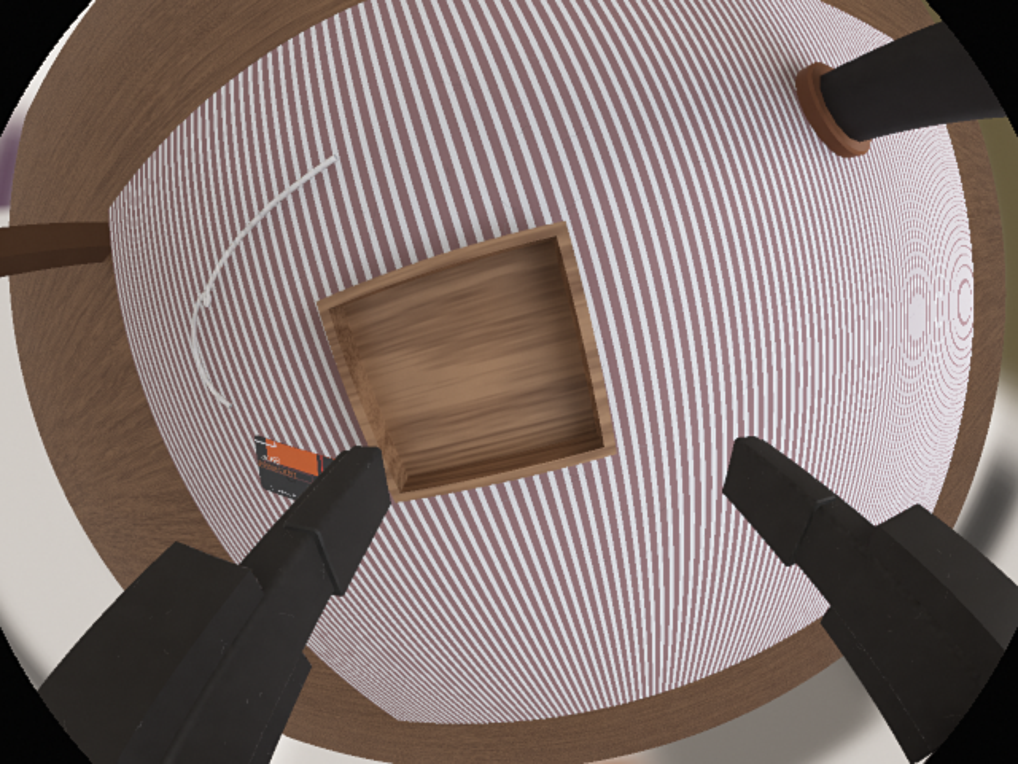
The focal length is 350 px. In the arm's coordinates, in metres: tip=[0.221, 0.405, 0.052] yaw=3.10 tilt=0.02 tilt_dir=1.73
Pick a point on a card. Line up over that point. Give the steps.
Card: pixel (287, 467)
Spot straight below the gripper: (539, 373)
Error right in the picture ≈ -0.200 m
Error up in the picture ≈ -0.075 m
Picture right, in the arm's axes = (cos(yaw), sin(yaw)) = (cos(3.10), sin(3.10)) = (-0.999, 0.042)
Picture up, in the arm's axes = (-sin(yaw), cos(yaw)) = (-0.042, -0.999)
Move = error right × picture right + error up × picture up = -0.200 × (-0.999, 0.042) + (-0.075) × (-0.042, -0.999) = (0.203, 0.067) m
Goal = tip + move = (0.221, 0.405) + (0.203, 0.067) = (0.424, 0.472) m
Distance to move = √(0.203² + 0.067²) = 0.214 m
Lined up before moving (within 0.02 m)? 0.214 ≥ 0.02, so no
